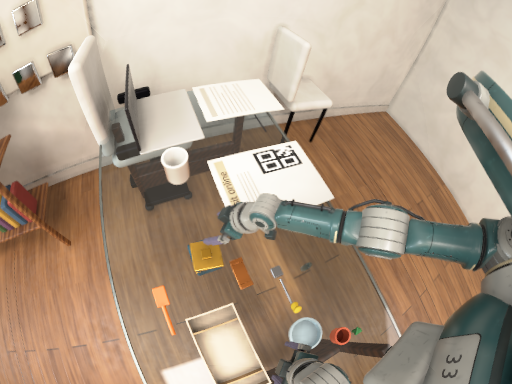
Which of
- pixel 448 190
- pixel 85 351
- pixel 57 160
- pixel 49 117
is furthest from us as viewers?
pixel 448 190

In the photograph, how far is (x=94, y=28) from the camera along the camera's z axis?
0.796m

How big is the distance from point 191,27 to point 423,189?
2.823 metres

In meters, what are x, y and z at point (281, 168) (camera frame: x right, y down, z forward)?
(0.108, -0.100, 0.938)

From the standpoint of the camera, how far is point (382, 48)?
181.0cm

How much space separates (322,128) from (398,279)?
5.691ft

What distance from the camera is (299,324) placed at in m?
0.611

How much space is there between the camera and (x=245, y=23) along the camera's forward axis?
1221 millimetres

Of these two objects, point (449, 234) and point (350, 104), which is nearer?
point (449, 234)

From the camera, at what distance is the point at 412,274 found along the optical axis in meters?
1.556

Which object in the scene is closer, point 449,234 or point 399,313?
point 449,234

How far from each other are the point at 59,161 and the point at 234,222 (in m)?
1.894

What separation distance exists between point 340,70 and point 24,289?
3.514 metres

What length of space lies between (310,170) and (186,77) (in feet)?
3.743

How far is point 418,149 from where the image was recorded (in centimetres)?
257.5

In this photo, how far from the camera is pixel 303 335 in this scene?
1.943 feet

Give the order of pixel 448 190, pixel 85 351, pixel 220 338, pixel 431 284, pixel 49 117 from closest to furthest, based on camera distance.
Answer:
1. pixel 220 338
2. pixel 85 351
3. pixel 49 117
4. pixel 431 284
5. pixel 448 190

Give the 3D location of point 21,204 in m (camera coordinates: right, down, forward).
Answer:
(-1.319, 0.070, 0.751)

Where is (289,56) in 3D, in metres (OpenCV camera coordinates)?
(0.234, -0.948, 1.349)

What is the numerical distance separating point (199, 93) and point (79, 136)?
3.556 ft

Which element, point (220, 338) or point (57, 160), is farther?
point (57, 160)

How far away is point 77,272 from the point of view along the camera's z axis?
1.170 meters

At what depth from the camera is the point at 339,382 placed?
202 millimetres
